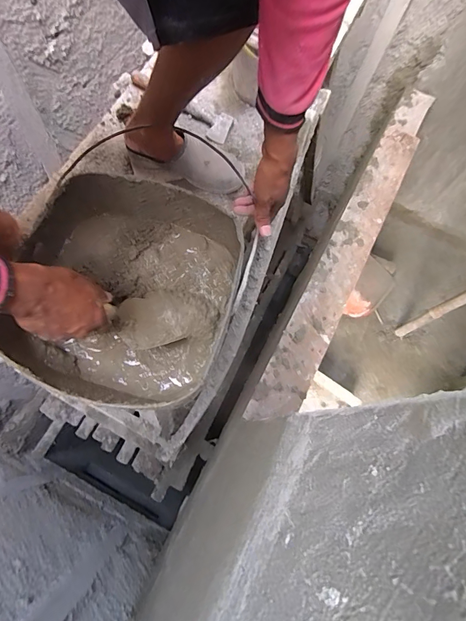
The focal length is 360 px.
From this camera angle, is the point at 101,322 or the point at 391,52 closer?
the point at 101,322

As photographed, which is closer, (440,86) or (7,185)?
(7,185)

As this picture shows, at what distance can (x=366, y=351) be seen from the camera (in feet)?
7.285

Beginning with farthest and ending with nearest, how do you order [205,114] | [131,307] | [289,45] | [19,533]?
1. [19,533]
2. [205,114]
3. [131,307]
4. [289,45]

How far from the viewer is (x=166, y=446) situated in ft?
4.206

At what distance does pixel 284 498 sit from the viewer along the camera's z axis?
0.378 metres

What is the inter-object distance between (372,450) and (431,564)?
0.311 ft

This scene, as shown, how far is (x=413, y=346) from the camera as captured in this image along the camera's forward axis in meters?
2.260

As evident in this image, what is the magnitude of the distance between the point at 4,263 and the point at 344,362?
2.104 metres

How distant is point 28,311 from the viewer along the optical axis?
1.211 ft

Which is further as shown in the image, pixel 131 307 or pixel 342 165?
pixel 342 165

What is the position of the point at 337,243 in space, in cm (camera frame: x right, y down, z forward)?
(41.8, -27.5, 145.7)

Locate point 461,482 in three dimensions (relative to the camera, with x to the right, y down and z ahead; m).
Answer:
(0.097, 0.072, 0.161)

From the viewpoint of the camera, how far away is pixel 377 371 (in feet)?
7.169

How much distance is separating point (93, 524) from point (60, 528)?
222 millimetres

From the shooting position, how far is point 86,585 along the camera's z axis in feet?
3.978

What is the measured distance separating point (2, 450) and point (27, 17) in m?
1.914

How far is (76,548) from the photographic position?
140.5 cm

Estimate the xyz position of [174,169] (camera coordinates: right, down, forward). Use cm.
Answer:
(-12.6, -30.7, 75.8)

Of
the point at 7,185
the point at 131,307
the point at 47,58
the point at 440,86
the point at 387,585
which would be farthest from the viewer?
the point at 440,86

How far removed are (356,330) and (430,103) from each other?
1.236m

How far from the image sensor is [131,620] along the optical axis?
115.5 cm

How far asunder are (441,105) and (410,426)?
190.0 centimetres
